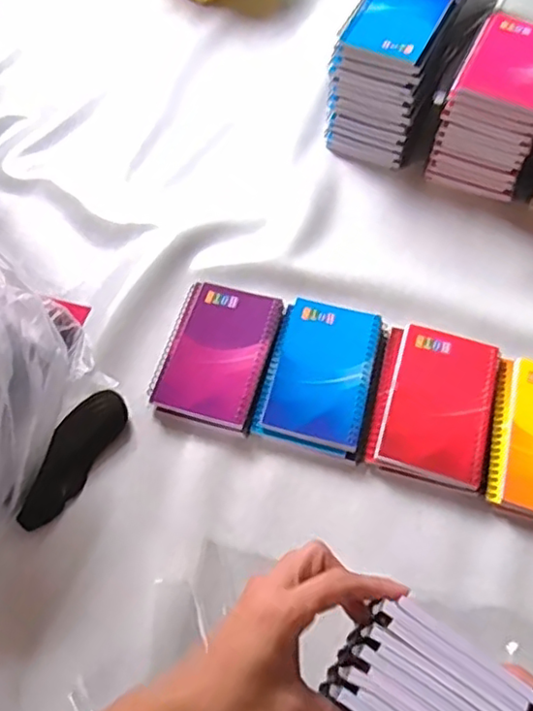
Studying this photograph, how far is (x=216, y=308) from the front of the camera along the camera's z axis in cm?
57.5

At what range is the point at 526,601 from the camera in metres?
0.473

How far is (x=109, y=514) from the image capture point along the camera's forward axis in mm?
501

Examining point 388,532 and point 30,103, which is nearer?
point 388,532

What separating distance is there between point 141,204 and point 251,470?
316 mm

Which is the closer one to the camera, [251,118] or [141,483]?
[141,483]

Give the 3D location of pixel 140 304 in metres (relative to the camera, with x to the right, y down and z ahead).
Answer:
(-0.123, -0.051, 0.589)

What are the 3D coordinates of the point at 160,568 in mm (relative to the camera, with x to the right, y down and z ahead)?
(-81, 160, 484)

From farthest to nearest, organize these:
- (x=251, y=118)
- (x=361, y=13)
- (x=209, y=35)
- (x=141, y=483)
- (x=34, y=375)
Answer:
(x=209, y=35), (x=251, y=118), (x=361, y=13), (x=141, y=483), (x=34, y=375)

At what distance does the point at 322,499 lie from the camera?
0.508 m

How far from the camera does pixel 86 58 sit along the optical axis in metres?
0.757

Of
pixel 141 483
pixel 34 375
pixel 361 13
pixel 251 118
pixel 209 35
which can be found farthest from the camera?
pixel 209 35

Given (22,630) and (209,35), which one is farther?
(209,35)

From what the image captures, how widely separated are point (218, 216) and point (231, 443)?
24.9 centimetres

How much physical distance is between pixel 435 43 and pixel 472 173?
0.448ft

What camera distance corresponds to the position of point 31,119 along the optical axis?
0.699m

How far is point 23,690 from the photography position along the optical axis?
44.9cm

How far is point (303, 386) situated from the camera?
53.6 centimetres

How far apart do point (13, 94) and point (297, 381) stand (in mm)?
516

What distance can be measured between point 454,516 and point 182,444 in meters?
0.225

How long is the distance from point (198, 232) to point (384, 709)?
44.7cm

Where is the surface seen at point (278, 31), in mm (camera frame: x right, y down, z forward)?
(16, -435, 781)

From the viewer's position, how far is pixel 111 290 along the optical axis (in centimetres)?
59.4
